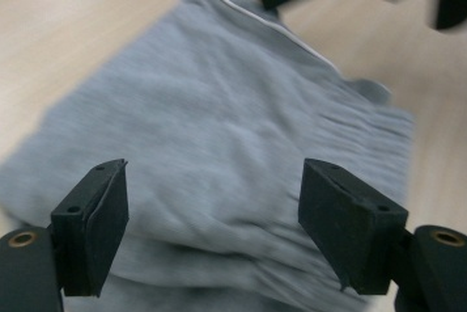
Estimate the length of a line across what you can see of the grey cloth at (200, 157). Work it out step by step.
Real size ≈ 26.5 cm
Opposite edges: (8, 157), (410, 157)
Size in pixels = 410 - 8 = 402 px
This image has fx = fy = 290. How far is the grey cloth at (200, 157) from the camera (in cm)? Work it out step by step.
Depth = focal length · real size / size in pixels = 290 · 26.5 / 402 = 19.1 cm
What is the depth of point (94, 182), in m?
0.078
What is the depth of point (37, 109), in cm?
20.2
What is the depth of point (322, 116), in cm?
21.0
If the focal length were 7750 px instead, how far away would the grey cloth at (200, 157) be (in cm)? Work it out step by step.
Depth = focal length · real size / size in pixels = 7750 · 26.5 / 402 = 510.9 cm
